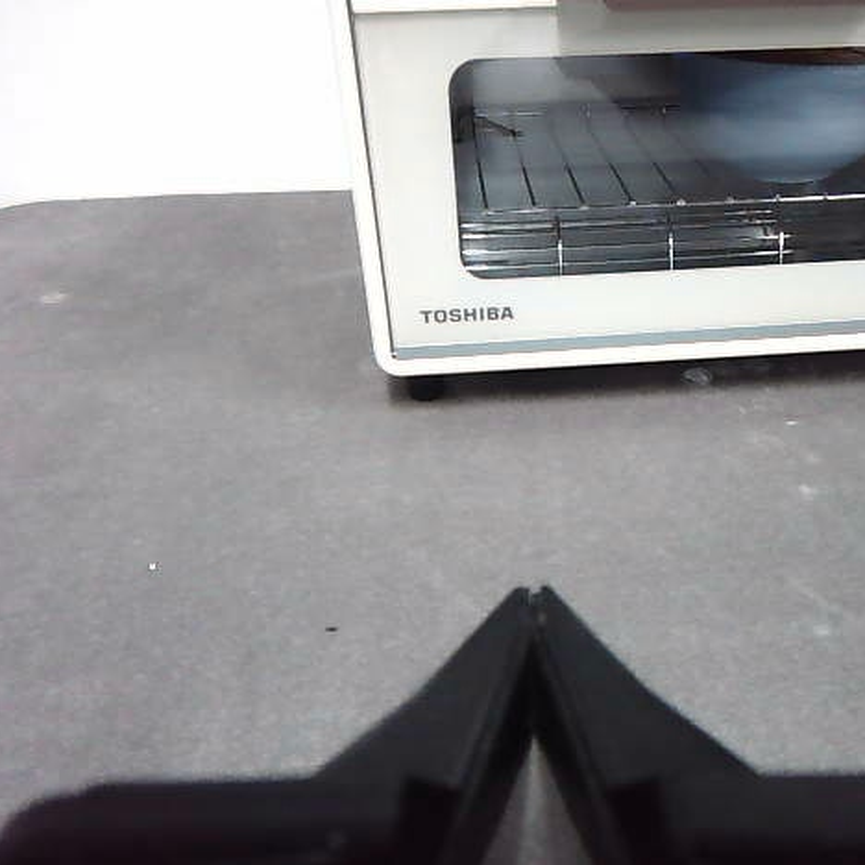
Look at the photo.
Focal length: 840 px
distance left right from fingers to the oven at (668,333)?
0.061 meters right
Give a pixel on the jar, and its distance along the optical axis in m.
Jar not visible
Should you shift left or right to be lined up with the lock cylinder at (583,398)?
Not visible
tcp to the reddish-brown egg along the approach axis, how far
No reddish-brown egg in this image
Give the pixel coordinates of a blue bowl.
(786,121)
